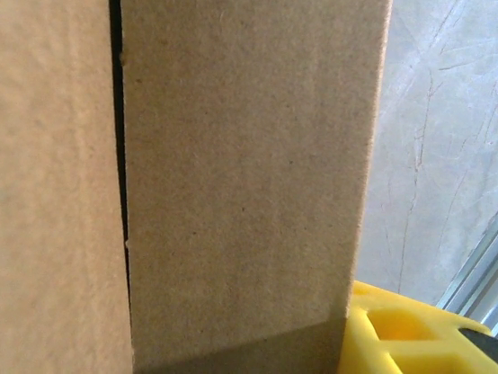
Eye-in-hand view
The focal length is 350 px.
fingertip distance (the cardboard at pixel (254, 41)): 2.6 in.
